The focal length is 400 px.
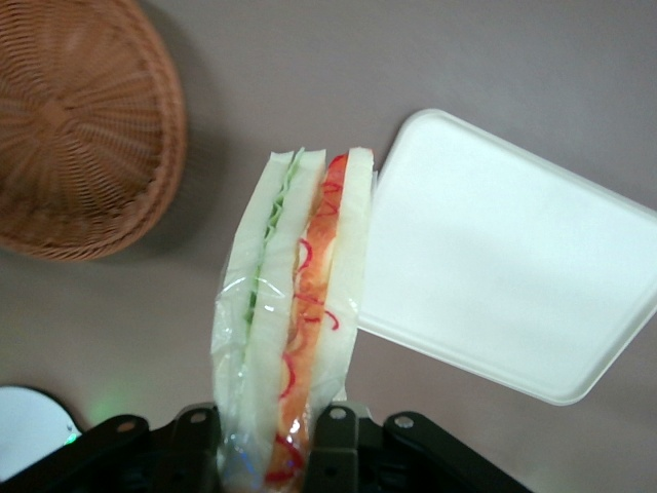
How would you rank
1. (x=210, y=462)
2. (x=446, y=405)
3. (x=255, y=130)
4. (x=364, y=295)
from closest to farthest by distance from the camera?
(x=210, y=462)
(x=255, y=130)
(x=364, y=295)
(x=446, y=405)

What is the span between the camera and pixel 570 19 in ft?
1.261

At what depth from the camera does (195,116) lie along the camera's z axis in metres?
0.422

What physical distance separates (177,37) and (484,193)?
1.185 ft

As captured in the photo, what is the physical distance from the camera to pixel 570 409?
1.798 ft

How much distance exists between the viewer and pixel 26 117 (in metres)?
0.407

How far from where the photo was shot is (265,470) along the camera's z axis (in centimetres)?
10.3

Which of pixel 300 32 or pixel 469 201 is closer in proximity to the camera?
pixel 300 32

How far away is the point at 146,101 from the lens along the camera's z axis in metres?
0.402

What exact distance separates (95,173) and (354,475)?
0.451m

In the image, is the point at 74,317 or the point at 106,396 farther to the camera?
the point at 106,396

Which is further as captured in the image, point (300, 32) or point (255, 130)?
point (255, 130)

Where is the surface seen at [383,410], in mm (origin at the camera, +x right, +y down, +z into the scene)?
(73, 222, 556)

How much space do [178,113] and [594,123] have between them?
42.3cm

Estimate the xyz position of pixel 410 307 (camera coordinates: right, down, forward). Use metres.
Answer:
(0.098, 0.070, 0.496)

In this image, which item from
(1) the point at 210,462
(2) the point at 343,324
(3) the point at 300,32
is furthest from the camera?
(3) the point at 300,32

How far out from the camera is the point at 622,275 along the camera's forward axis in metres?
0.475

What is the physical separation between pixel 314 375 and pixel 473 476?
47 mm

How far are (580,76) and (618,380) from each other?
15.57 inches

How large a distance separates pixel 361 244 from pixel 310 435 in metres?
0.065

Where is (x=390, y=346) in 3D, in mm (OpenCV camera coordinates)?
(77, 124, 519)

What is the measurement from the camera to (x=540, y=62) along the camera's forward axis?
39.8 cm

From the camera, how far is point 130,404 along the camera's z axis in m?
0.562
